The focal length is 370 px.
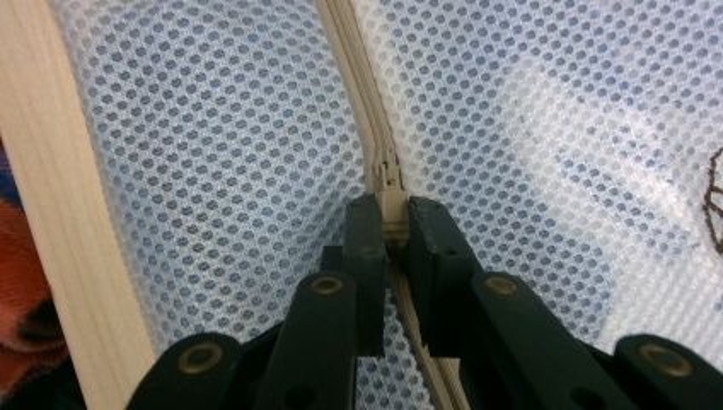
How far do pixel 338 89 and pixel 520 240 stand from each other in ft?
0.231

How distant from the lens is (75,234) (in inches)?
4.34

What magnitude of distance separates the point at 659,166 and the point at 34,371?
222 millimetres

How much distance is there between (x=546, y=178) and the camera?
4.76 inches

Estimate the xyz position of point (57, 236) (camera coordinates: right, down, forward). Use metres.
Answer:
(-0.091, 0.010, 0.110)

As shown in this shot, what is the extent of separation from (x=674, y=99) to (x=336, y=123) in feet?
0.367

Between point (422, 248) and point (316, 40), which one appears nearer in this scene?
point (422, 248)

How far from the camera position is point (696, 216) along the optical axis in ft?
0.399

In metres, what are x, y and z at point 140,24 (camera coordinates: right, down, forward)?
(-0.066, -0.053, 0.109)

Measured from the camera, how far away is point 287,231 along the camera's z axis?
96 millimetres

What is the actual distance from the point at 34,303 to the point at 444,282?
0.377 ft

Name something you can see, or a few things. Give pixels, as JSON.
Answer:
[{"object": "mesh", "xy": [555, 128]}]

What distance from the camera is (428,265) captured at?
2.89 inches

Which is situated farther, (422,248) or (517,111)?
(517,111)

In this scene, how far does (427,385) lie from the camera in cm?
9.8

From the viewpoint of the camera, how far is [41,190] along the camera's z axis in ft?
0.360

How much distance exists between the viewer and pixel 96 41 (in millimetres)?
109
